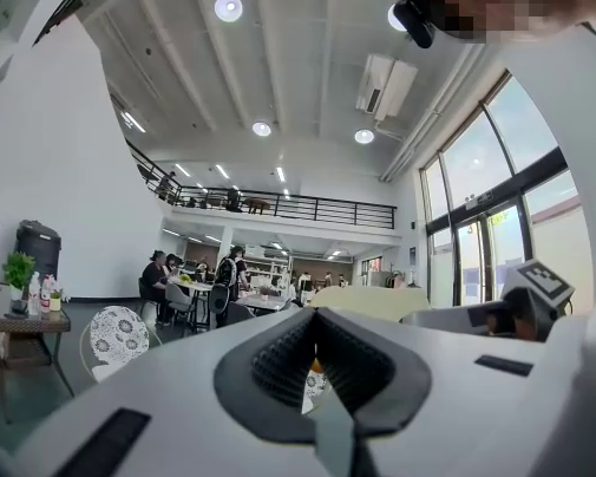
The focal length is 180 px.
Looking at the spot at (407,85) and the spot at (326,223), the camera sits closer to the spot at (407,85).
The scene depth at the spot at (325,150) is 541 cm.
From the viewpoint of this photo, the spot at (336,250) is 649 cm away.
The scene depth at the spot at (466,229) is 272 cm.
